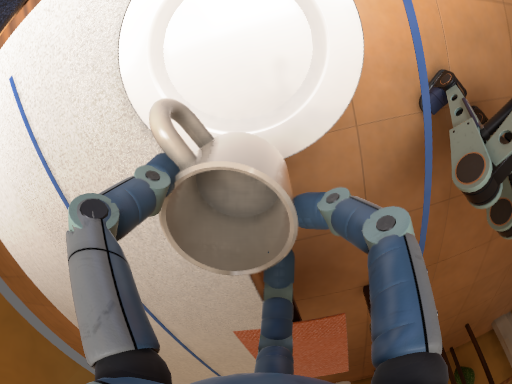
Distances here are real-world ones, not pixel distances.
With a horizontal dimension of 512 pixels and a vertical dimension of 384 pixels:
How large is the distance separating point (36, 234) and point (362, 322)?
1.45m

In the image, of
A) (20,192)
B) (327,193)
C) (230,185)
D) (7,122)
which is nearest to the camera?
(327,193)

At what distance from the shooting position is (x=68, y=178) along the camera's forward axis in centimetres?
30.9

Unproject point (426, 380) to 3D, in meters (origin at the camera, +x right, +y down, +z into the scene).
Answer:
(0.034, 0.038, 0.031)

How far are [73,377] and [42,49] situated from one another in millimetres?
4159

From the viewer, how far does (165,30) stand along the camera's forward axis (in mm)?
214

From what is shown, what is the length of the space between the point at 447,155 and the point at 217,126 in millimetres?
816

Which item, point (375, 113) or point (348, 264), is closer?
point (375, 113)

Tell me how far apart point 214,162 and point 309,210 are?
4.8 cm

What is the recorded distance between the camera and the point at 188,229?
0.15 m

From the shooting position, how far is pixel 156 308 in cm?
45.2

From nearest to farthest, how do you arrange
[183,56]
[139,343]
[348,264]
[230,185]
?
[139,343]
[230,185]
[183,56]
[348,264]

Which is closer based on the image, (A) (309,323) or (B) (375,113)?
(A) (309,323)

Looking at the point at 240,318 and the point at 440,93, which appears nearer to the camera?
the point at 240,318

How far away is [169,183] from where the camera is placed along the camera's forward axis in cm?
10.0

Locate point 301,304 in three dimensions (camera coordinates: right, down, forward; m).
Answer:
(0.212, 0.525, 1.066)

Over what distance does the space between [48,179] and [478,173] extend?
0.75 meters

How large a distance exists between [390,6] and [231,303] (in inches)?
32.49

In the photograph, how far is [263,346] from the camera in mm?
112

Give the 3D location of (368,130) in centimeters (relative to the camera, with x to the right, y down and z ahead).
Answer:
(33.0, -18.1, 66.4)

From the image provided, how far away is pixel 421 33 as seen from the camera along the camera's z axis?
19.72 inches

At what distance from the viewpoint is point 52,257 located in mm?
414

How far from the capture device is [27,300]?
1519 millimetres
